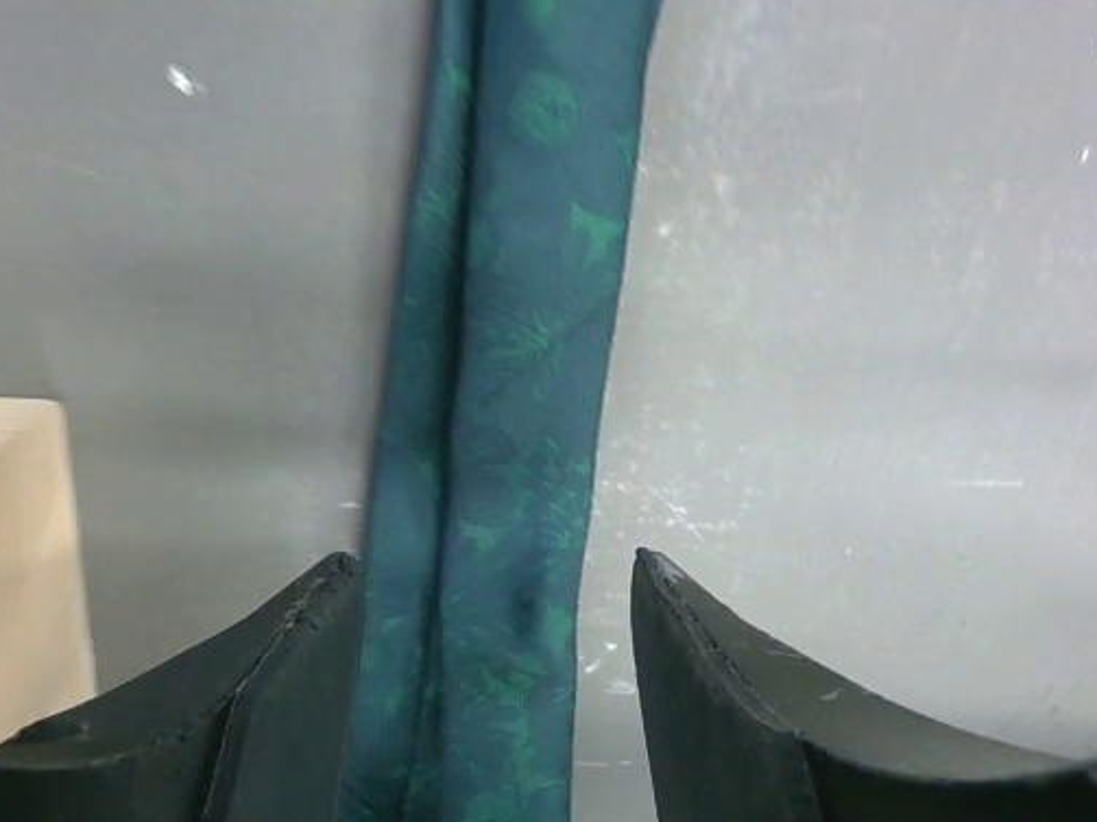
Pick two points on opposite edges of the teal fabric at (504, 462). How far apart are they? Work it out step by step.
Real size ~ 4.6 cm
Opposite edges: (377, 448), (592, 472)
Apparent size = sqrt((592 - 377)**2 + (472 - 448)**2) = 216 px
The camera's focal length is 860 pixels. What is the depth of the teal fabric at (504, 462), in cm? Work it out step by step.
Distance from the camera = focal length * real size / apparent size = 860 * 4.6 / 216 = 18.3 cm
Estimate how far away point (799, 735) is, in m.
0.073
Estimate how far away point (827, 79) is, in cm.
16.9
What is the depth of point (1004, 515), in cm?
20.9
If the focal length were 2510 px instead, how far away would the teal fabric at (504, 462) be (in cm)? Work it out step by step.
Distance from the camera = focal length * real size / apparent size = 2510 * 4.6 / 216 = 53.5 cm
